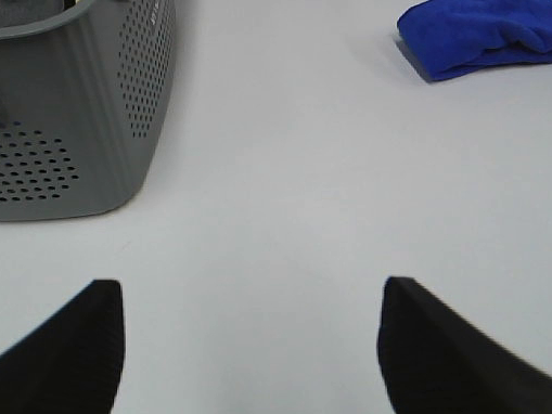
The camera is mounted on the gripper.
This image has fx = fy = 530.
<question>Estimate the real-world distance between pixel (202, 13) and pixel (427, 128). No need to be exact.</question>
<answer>31 centimetres</answer>
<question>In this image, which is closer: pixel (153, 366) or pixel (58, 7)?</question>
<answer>pixel (153, 366)</answer>
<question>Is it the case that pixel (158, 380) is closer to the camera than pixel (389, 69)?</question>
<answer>yes</answer>
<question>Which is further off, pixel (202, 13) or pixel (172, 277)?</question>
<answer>pixel (202, 13)</answer>
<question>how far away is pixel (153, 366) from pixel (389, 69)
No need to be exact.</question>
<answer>38 centimetres</answer>
